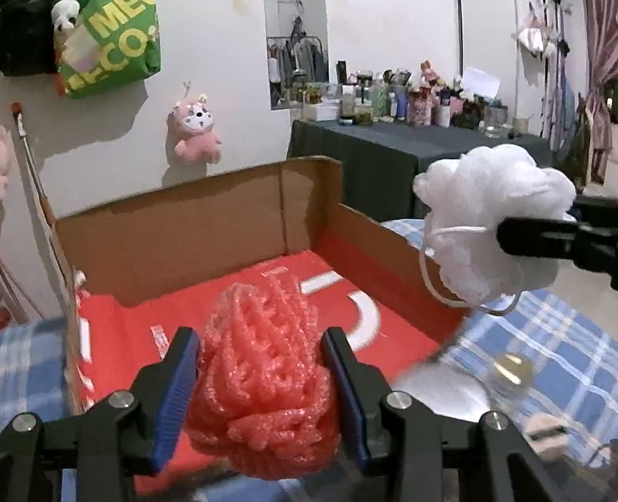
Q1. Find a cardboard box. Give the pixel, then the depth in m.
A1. <202, 219>, 0.392m

